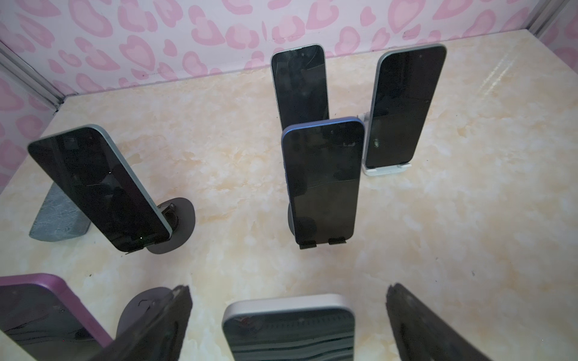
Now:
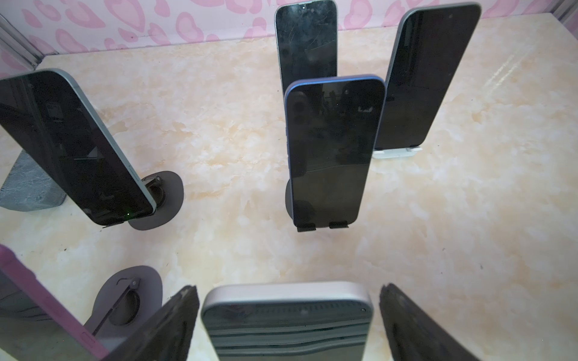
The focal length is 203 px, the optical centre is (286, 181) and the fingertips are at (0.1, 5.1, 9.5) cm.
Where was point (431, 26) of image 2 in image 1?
[405, 63]
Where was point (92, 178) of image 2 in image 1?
[114, 209]
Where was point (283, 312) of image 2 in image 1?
[291, 327]
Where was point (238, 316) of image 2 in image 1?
[249, 331]
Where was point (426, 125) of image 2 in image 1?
[413, 143]
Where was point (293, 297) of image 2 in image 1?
[293, 308]
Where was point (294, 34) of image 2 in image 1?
[288, 74]
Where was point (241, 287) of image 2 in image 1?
[250, 302]
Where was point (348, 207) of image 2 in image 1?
[343, 225]
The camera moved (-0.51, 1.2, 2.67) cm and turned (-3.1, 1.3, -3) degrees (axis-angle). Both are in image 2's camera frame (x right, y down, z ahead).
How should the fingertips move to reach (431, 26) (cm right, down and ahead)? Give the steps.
Match in image 1: (405, 63)
Lens distortion: small
Without the rotation = (405, 63) rotated by (3.1, -1.3, 3) degrees = (409, 56)
Shift in y = 56 - 26 = 30 px
Pixels from centre = 56 - 181 = -125 px
Depth = (focal length · move down - pixels from centre · move ahead) / shift = (203 · 1.2 - (-125) · 2.67) / 30 = (243.6 - (-333.75)) / 30 = 577.35 / 30 = 19.2 cm
Right of the camera ≈ 13.7 cm
Down from the camera ≈ -13.8 cm
Offset = (right, down, depth) - fingertips = (13.7, -13.8, 19.2) - (0.1, 5.1, 9.5) = (13.6, -18.9, 9.7) cm
Between the fingers? no
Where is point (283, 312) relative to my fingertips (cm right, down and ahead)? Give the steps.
Match in image 1: (291, 327)
Lens distortion: small
Without the rotation = (291, 327) rotated by (3.1, -1.3, 3) degrees = (279, 311)
Shift in x = 279 - 283 = -4 px, too small to triangulate
Depth ≈ 8.0 cm
Right of the camera ≈ -0.1 cm
Down from the camera ≈ 4.9 cm
Offset = (right, down, depth) - fingertips = (-0.1, 4.9, 8.0) - (0.1, 5.1, 9.5) = (-0.2, -0.2, -1.5) cm
Between the fingers? yes
